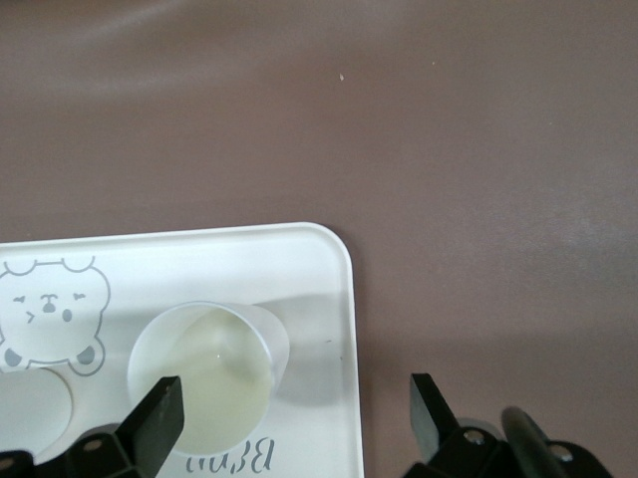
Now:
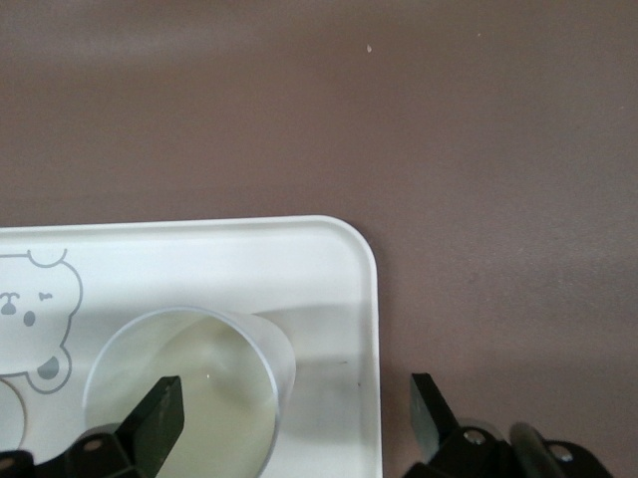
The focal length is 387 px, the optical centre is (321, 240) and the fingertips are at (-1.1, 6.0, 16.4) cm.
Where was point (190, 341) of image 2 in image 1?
[204, 327]
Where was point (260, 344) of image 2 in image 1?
[260, 328]
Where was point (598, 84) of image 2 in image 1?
[531, 103]
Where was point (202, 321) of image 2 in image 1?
[213, 311]
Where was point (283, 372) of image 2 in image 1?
[278, 351]
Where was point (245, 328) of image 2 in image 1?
[247, 316]
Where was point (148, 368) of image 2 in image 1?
[172, 350]
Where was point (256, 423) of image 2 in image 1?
[258, 393]
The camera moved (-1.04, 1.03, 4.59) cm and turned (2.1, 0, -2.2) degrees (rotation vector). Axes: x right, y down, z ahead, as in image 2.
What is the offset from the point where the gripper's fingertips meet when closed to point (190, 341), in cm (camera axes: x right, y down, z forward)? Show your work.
In image 1: (204, 327)
Lens distortion: small
With the camera's turn undone = (204, 327) rotated by (-2.1, 0, 2.2) degrees = (199, 337)
Parallax in x = 199 - 190 = 9 px, too small to triangulate
Depth by eye ≈ 21.0 cm
Right of the camera = (x - centre x) · depth / focal length = (190 - 321) · 21.0 / 387 = -7.1 cm
Down from the camera = (y - centre y) · depth / focal length = (341 - 240) · 21.0 / 387 = 5.5 cm
Offset = (right, down, depth) - fingertips = (-7.1, 5.5, 21.0) - (-1.1, 6.0, 16.4) = (-6.0, -0.5, 4.6) cm
Between the fingers? no
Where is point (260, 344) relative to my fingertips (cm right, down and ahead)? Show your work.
In image 1: (260, 328)
Lens distortion: small
With the camera's turn undone = (260, 328) rotated by (-2.1, 0, 2.2) degrees = (256, 341)
Parallax in x = 256 - 260 = -4 px, too small to triangulate
Depth by eye ≈ 16.3 cm
Right of the camera = (x - centre x) · depth / focal length = (260 - 321) · 16.3 / 387 = -2.6 cm
Down from the camera = (y - centre y) · depth / focal length = (344 - 240) · 16.3 / 387 = 4.4 cm
Offset = (right, down, depth) - fingertips = (-2.6, 4.4, 16.3) - (-1.1, 6.0, 16.4) = (-1.5, -1.6, -0.1) cm
Between the fingers? maybe
